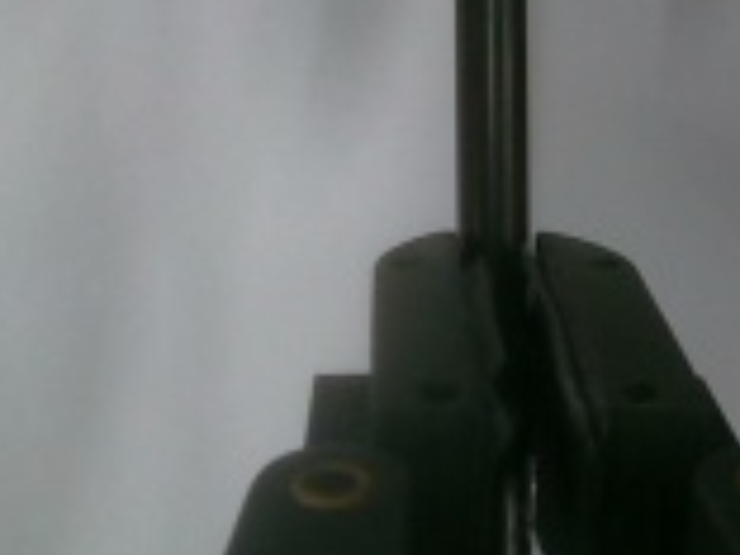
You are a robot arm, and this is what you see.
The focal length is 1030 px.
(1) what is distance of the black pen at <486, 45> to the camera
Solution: 3.5 inches
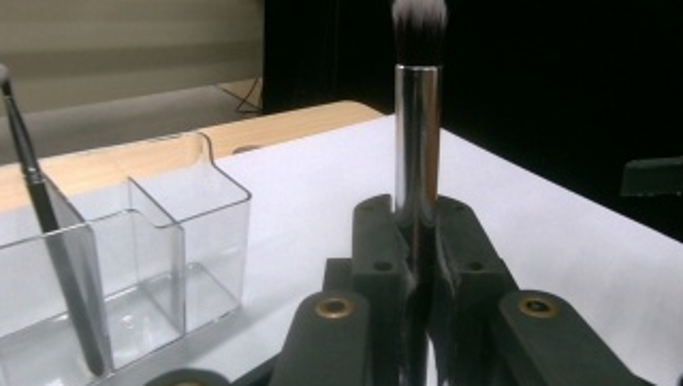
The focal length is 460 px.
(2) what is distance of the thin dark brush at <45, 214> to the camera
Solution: 8.7 inches
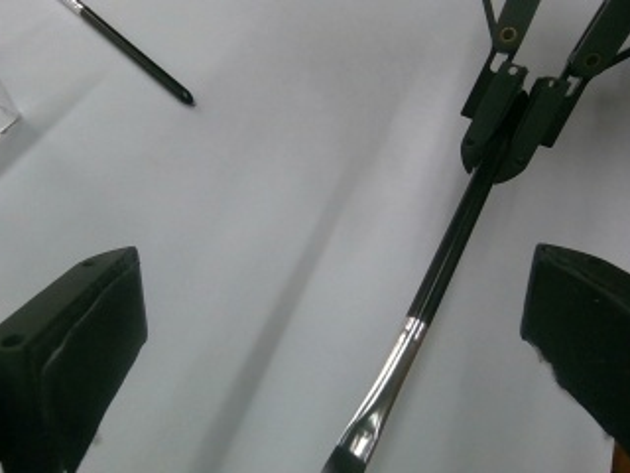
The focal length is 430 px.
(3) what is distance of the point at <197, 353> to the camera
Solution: 6.9 inches
